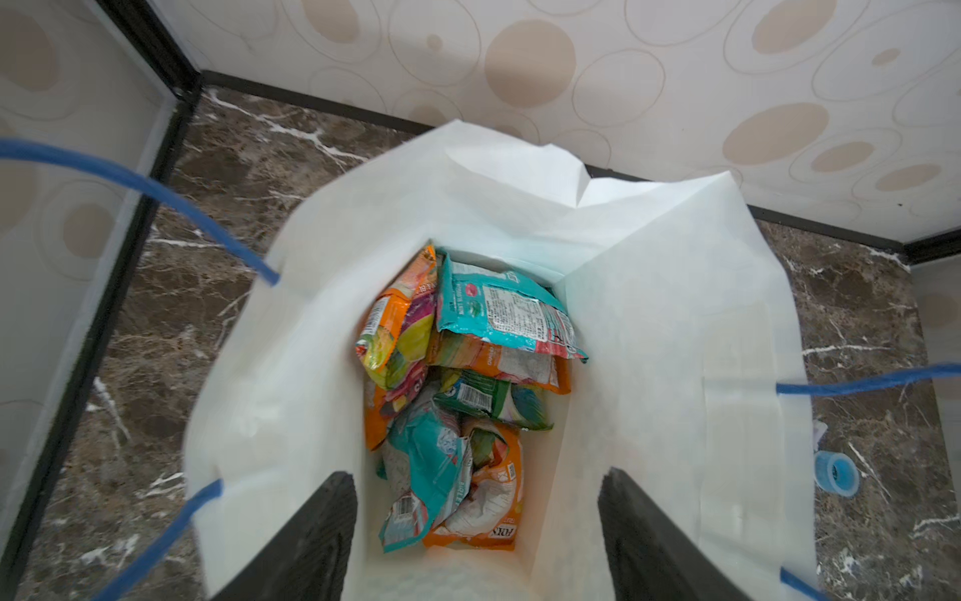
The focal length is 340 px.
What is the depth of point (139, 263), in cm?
36.4
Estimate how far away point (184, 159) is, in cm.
39.5
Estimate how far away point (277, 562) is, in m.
0.063
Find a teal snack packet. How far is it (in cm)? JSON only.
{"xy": [498, 307], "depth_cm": 29.0}
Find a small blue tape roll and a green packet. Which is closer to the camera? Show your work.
Small blue tape roll: at (836, 470), depth: about 44.6 cm
Green packet: at (478, 395), depth: about 32.8 cm
Depths: 32.8 < 44.6
Closer: green packet
